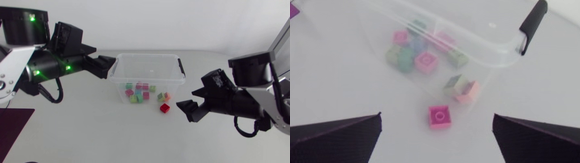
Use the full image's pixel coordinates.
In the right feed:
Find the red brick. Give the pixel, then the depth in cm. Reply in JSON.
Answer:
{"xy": [440, 118], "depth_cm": 28.3}

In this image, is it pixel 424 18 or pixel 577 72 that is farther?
pixel 577 72

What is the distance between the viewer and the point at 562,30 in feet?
1.561

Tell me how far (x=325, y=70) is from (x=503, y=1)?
37.5 cm

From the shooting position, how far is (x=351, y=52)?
0.381 metres

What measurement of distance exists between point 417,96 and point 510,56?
0.205 m

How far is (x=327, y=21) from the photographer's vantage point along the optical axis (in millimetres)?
457

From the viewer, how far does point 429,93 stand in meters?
0.320

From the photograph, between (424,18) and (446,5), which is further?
(446,5)

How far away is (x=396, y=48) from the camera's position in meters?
0.284

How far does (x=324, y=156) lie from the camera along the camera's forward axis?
5.2 cm

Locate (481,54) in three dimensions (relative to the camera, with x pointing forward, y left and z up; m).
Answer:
(0.147, -0.038, 0.022)

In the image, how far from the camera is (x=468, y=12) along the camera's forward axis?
1.078ft

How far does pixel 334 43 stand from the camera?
400mm

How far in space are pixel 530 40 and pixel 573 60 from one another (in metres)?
0.369

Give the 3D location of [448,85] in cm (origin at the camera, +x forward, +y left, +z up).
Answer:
(25.3, -1.9, -0.6)

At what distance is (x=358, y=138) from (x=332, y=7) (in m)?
0.591
